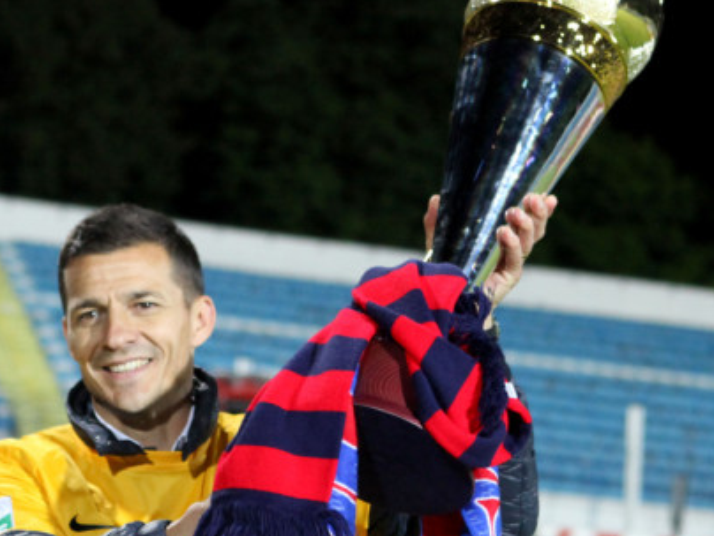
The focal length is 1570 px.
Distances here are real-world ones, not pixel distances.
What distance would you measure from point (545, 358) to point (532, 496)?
70.0 feet

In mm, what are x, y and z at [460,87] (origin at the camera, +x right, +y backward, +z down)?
(147, -2235, -257)

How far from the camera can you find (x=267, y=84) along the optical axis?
36.7 meters

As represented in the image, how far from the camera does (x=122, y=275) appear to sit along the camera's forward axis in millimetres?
2421

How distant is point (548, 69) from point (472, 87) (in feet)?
0.37

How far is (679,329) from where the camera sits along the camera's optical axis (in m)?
25.6

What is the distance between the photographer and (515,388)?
219 cm

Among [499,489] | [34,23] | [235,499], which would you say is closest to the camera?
[235,499]

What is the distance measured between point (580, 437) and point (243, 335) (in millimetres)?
4961

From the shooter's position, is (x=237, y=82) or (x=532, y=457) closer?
(x=532, y=457)

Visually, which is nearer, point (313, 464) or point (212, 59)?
point (313, 464)

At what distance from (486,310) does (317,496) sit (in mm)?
361

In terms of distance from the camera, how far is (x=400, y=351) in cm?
198

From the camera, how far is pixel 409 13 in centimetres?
3807

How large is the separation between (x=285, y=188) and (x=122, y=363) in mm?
33264

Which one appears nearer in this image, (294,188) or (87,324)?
(87,324)

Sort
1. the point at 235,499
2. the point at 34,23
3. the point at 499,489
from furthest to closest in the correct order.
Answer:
the point at 34,23 > the point at 499,489 > the point at 235,499

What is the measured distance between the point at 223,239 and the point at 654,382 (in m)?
7.10

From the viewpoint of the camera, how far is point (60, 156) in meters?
35.3

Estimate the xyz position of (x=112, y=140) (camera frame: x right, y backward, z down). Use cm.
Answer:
(-559, -3561, -291)

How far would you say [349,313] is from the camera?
6.47 ft

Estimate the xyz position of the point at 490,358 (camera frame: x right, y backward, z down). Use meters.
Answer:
(0.17, -2.02, 0.12)

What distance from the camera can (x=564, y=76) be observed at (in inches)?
86.6
